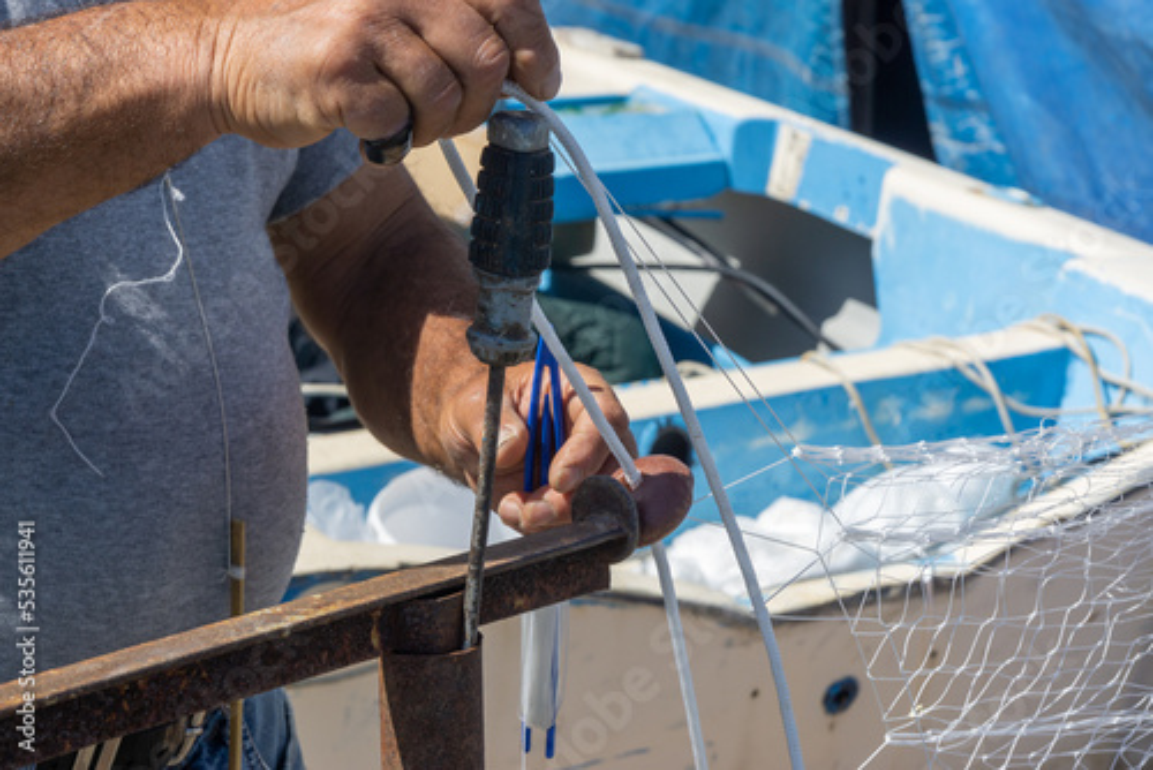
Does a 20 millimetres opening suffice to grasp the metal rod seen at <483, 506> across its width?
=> Yes.
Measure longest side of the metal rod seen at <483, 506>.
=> 120 millimetres.
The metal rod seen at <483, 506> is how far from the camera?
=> 782 millimetres.
